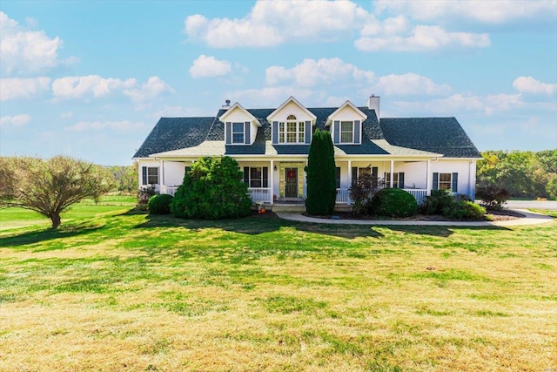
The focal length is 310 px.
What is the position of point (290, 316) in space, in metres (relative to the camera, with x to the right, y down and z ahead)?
(0.17, 1.87, 4.43)

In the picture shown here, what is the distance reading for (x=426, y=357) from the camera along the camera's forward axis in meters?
3.37

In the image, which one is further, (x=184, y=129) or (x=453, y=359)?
(x=184, y=129)

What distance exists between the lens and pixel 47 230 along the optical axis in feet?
50.0

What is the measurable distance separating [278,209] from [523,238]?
10675mm

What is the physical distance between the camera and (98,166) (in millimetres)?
17234

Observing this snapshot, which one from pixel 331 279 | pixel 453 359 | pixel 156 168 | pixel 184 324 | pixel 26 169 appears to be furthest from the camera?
pixel 156 168

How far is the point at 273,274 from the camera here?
673cm

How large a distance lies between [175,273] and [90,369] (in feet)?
12.1

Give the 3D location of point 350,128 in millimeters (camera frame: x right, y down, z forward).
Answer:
(4439, -3551, 19109)

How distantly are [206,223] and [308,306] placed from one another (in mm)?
9912

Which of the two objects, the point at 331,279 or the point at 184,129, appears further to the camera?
the point at 184,129

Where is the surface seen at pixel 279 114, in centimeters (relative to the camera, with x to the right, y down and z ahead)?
(8, -438, 1897)

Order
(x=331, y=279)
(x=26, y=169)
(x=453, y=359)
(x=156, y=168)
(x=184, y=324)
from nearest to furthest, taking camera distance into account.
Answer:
1. (x=453, y=359)
2. (x=184, y=324)
3. (x=331, y=279)
4. (x=26, y=169)
5. (x=156, y=168)

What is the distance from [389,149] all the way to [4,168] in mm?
20375

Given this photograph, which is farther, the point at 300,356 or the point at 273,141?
the point at 273,141

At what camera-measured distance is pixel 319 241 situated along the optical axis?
1022cm

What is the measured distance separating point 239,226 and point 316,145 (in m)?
5.87

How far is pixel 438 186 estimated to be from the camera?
2025 cm

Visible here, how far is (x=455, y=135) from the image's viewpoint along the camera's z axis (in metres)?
21.6

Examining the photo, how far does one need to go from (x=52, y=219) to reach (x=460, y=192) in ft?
79.2

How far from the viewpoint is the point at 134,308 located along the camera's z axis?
478cm

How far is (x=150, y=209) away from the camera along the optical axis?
17156 millimetres
